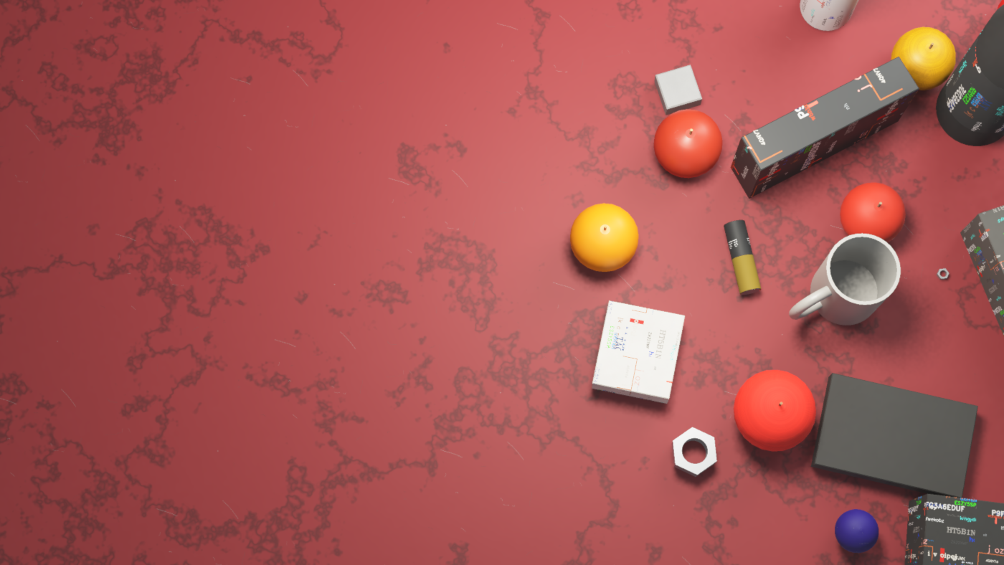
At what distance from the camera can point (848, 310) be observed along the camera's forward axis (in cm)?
140.5

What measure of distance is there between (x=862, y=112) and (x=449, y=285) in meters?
0.425

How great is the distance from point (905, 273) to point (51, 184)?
84.9cm

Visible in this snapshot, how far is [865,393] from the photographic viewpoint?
4.674ft

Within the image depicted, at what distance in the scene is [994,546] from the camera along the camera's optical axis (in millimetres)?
1336

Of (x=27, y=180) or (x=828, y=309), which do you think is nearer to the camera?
(x=828, y=309)

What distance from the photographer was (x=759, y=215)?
1491 millimetres

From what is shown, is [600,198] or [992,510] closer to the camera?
[992,510]

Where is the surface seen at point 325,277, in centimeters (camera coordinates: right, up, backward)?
(-17.3, 0.5, -149.4)

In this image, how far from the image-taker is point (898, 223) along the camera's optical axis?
1.437 metres

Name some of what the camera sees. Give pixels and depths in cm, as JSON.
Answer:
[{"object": "box", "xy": [894, 436], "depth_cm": 141.5}, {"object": "battery", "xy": [742, 257], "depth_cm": 146.1}]

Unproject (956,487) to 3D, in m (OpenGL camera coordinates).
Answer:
(0.419, -0.189, -1.402)

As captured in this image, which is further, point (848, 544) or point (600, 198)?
point (600, 198)

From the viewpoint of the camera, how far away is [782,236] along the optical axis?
148.5cm

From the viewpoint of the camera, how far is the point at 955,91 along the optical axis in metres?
1.436

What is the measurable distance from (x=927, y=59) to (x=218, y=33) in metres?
0.707

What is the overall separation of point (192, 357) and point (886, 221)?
0.677 m

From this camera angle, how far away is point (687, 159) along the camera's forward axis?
4.763 feet
